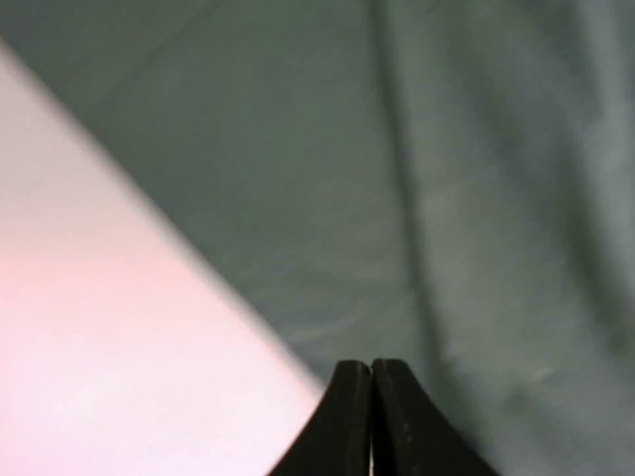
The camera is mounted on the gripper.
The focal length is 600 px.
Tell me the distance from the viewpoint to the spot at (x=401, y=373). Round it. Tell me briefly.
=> Roughly 0.11 m.
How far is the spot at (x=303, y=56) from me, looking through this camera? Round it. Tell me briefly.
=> Roughly 0.25 m from the viewpoint.
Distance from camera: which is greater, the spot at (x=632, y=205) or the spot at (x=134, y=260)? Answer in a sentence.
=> The spot at (x=134, y=260) is the farther one.
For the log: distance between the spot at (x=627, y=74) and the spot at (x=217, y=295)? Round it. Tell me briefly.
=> Just about 0.19 m.
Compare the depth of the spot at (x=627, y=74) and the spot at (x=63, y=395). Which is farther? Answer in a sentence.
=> The spot at (x=63, y=395), it's more distant.
